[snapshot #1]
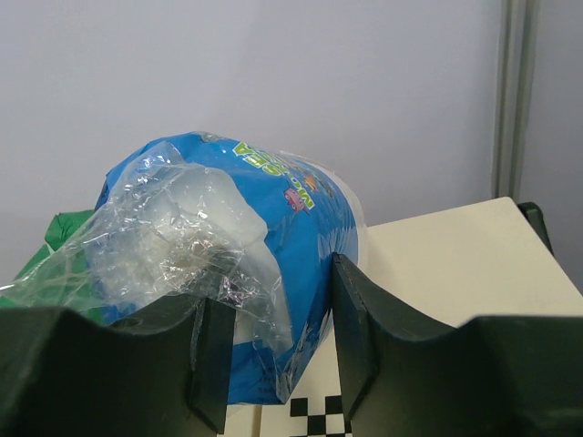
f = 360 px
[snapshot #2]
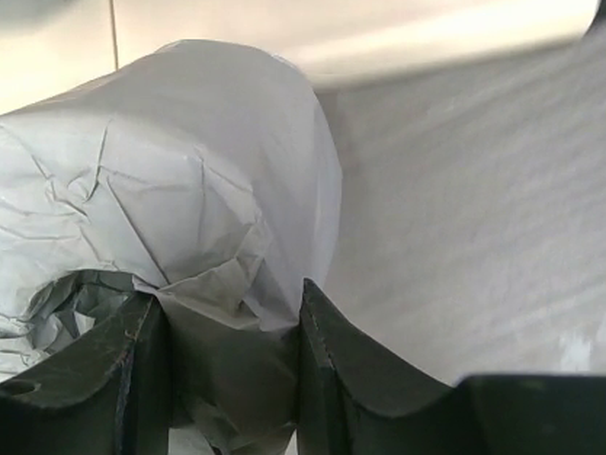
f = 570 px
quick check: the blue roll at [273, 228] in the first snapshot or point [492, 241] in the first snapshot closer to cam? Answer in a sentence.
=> The blue roll at [273, 228] in the first snapshot sits closer.
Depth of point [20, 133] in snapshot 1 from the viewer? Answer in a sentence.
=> Its depth is about 414 millimetres.
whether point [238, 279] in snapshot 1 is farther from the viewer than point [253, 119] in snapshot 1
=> No.
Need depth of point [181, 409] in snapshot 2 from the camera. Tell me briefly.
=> Depth: 125 millimetres.
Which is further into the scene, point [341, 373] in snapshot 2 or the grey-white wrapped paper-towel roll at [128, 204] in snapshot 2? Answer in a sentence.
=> The grey-white wrapped paper-towel roll at [128, 204] in snapshot 2 is the more distant one.
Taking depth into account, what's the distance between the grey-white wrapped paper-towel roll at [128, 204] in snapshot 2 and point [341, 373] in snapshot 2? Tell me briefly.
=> Best guess: 54 millimetres.
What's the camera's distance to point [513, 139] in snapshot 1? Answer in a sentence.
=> It's about 543 millimetres away.
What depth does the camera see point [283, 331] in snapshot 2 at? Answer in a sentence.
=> It's roughly 121 millimetres from the lens.
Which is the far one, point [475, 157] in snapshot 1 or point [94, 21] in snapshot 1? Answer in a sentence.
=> Point [475, 157] in snapshot 1 is the more distant one.
